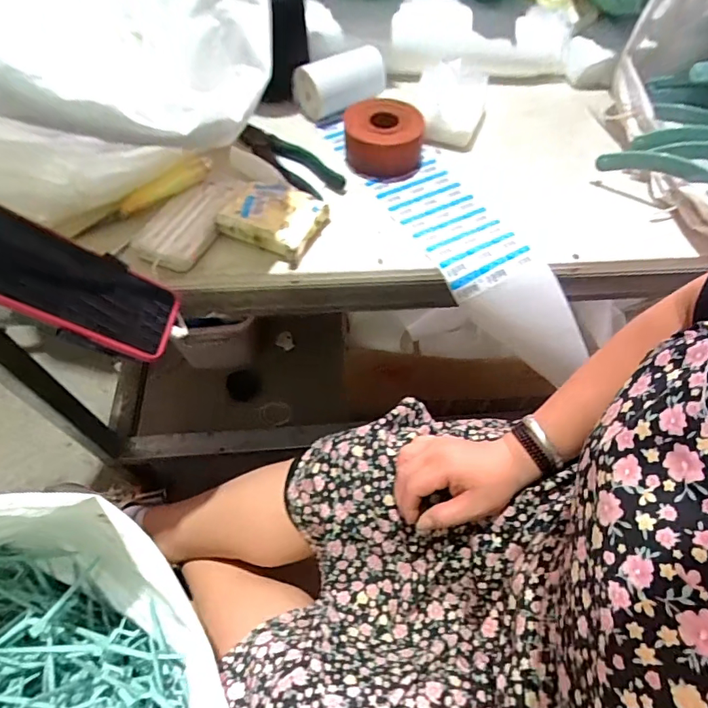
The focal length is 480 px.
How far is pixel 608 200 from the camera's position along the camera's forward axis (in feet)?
2.045

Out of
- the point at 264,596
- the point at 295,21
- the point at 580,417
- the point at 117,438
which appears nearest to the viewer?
the point at 580,417

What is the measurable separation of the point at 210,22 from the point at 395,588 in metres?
0.568

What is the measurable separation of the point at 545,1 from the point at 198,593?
104.0 cm

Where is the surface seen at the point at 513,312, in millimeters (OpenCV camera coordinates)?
(185, -46, 544)

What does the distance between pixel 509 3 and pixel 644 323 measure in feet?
1.957

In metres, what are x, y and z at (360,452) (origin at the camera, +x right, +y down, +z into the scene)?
(0.008, 0.107, 0.500)

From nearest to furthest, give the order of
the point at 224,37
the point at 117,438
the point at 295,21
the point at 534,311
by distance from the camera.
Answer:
the point at 224,37
the point at 534,311
the point at 295,21
the point at 117,438

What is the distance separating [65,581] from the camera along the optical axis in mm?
633

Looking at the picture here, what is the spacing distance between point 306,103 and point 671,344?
0.597 meters

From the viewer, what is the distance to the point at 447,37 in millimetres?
741

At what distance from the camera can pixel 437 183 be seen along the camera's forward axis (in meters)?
0.615

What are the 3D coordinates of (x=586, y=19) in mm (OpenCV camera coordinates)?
(355, -502, 749)

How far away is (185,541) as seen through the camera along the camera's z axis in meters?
0.631

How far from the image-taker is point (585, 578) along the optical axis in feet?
0.796

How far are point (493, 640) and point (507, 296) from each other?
354 millimetres

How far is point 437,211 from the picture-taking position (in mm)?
588

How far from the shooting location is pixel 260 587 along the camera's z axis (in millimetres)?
605

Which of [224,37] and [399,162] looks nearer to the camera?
[224,37]

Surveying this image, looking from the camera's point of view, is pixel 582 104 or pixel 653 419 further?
pixel 582 104

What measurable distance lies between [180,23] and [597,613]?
56.0 centimetres

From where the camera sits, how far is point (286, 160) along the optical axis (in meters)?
0.637

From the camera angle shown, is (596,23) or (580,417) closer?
(580,417)
